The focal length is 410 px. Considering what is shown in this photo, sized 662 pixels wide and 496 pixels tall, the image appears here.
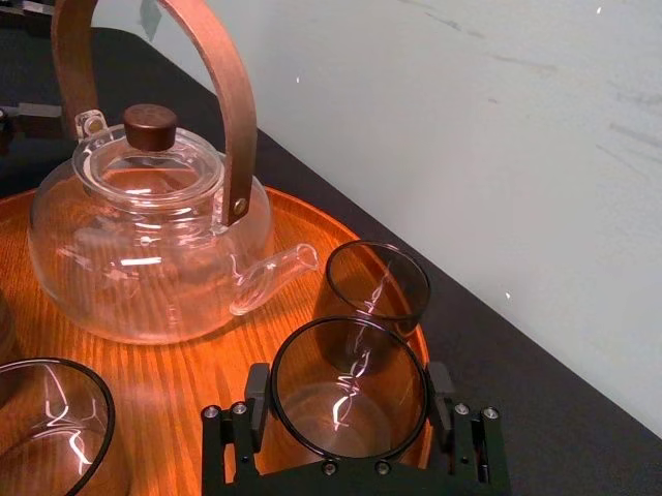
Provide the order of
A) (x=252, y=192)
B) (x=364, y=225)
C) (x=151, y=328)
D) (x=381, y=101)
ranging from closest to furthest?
(x=151, y=328) → (x=252, y=192) → (x=381, y=101) → (x=364, y=225)

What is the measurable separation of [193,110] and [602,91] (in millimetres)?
444

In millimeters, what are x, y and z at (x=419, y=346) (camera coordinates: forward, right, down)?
(276, 58, 63)

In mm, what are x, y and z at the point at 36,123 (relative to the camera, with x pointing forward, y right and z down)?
(214, -158, -70)

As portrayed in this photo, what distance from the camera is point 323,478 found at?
12.0 centimetres

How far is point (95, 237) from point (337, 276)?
0.14 meters

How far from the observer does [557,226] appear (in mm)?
293

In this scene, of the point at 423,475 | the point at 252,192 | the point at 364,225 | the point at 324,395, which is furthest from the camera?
the point at 364,225

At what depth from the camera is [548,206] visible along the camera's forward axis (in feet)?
0.96

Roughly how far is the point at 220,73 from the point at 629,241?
0.27m

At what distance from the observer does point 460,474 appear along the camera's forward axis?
13.7 cm

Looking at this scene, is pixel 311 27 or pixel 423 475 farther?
pixel 311 27

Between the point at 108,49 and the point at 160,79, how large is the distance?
0.12 m

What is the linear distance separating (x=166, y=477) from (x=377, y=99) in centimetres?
32.8

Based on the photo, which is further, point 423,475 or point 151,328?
point 151,328

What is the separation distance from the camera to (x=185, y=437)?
0.21 meters

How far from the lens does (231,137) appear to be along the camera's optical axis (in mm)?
185

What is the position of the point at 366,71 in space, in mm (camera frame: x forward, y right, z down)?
(369, 30, -166)

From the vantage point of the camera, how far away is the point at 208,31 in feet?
0.56

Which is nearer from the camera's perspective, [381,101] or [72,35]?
[72,35]

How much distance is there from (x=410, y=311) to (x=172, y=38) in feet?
1.91

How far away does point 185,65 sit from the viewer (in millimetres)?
604

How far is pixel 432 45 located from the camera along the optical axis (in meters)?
0.31
